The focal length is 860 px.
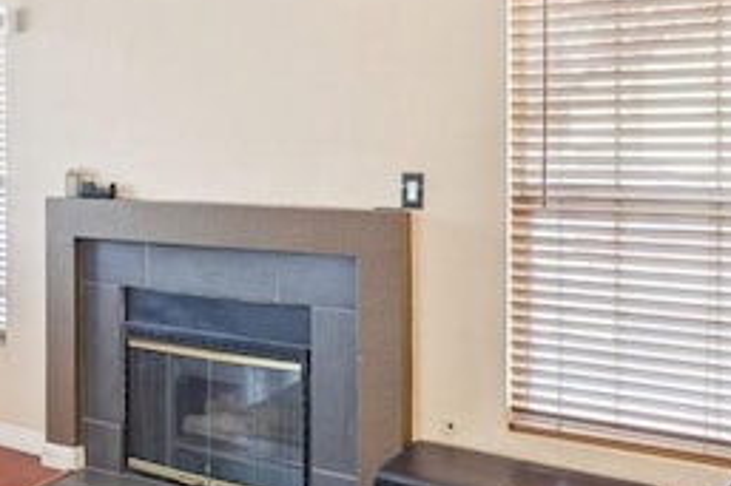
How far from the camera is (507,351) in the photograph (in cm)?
316

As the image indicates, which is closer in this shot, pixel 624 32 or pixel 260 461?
pixel 624 32

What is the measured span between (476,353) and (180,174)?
1388mm

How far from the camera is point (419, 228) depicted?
322 cm

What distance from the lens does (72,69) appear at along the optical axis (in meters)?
3.71

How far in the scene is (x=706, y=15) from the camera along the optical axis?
9.26 feet

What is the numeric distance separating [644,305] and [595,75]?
0.76 metres

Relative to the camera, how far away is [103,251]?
3708 millimetres

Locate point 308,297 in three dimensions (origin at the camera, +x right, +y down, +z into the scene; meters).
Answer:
(-0.24, 0.20, 3.37)

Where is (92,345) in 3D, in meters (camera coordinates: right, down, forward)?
(-1.25, 0.47, 3.79)

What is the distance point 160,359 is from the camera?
12.1 ft

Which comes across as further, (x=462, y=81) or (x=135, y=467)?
(x=135, y=467)

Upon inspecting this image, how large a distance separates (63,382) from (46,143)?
111cm

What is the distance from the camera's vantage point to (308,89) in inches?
130

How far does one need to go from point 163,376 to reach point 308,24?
163cm

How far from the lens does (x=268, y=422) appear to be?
11.6 feet

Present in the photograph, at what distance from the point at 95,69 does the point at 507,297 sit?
201 centimetres

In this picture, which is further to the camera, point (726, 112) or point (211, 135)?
point (211, 135)

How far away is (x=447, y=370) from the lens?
10.6ft

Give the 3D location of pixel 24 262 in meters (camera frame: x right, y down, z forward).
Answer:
(-1.66, 0.10, 3.97)

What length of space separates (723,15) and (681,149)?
423 mm
